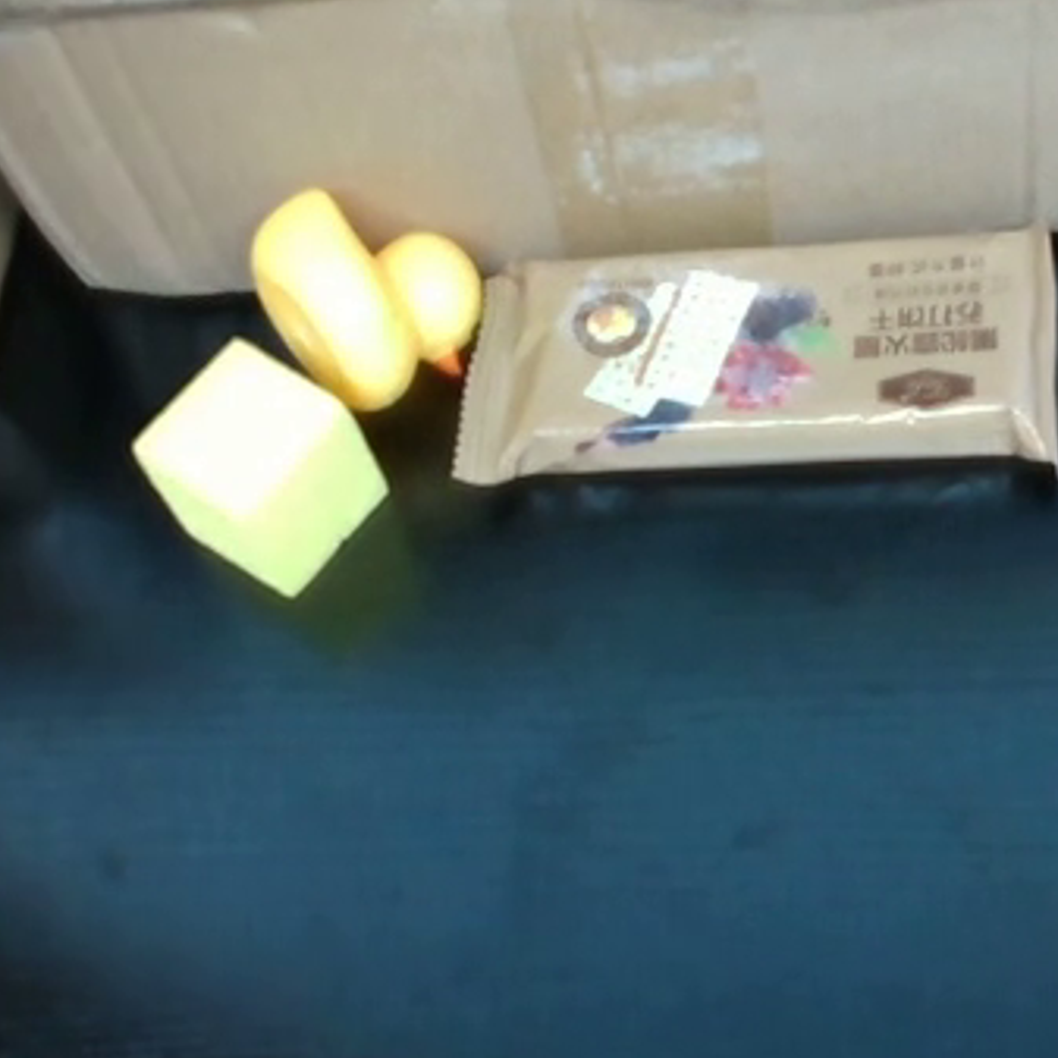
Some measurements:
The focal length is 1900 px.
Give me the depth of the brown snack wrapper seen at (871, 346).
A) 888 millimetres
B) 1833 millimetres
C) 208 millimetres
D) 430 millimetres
D
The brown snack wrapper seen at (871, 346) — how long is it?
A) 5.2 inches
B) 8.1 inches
A
